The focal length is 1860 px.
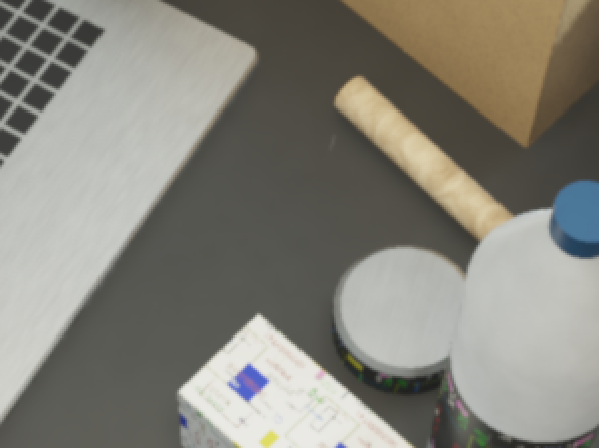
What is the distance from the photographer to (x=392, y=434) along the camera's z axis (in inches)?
39.28

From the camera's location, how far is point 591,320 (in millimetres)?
832

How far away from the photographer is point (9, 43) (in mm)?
1190

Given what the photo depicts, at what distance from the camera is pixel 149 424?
1082 mm

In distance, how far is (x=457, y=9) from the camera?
112.6 centimetres
